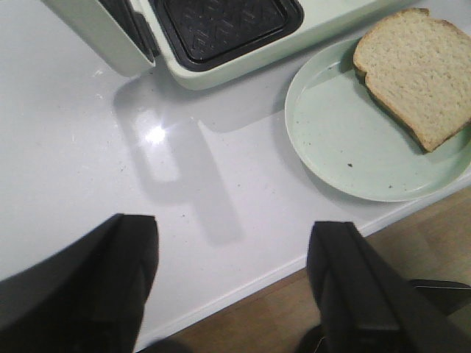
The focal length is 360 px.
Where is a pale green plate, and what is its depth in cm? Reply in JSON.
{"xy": [330, 147], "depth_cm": 36.4}
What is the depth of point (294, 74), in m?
0.40
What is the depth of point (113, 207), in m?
0.37
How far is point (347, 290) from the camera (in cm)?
8.1
